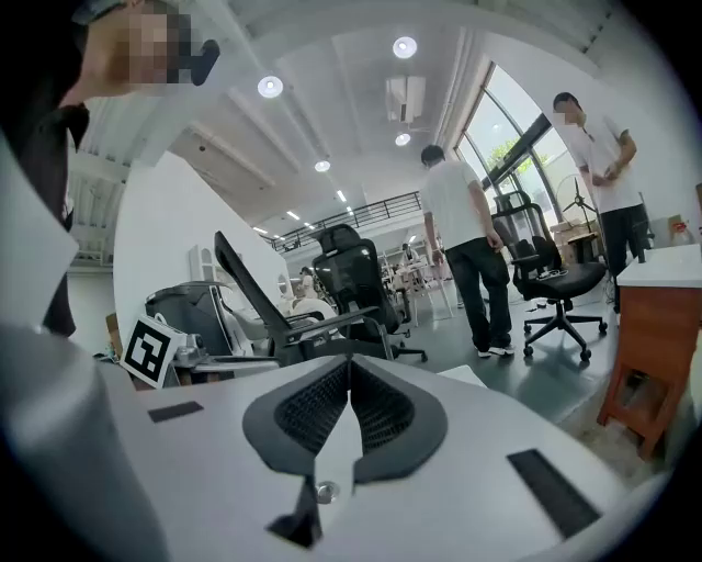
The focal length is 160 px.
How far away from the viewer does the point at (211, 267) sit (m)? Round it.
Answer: 2.13 m
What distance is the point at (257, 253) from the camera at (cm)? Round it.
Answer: 353 cm
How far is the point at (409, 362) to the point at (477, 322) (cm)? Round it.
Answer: 60 cm
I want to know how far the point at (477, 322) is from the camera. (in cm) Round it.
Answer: 100 cm
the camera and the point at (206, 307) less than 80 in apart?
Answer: yes
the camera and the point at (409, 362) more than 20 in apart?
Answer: yes
